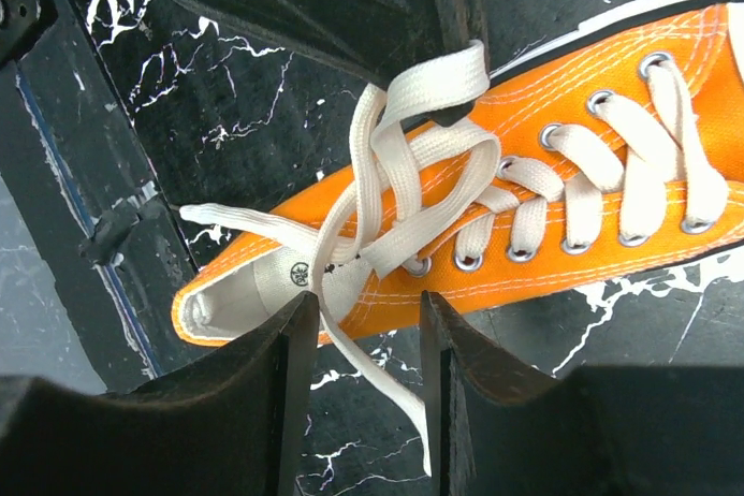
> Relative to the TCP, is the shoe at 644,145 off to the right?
yes
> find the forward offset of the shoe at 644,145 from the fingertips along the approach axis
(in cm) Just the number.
2.5
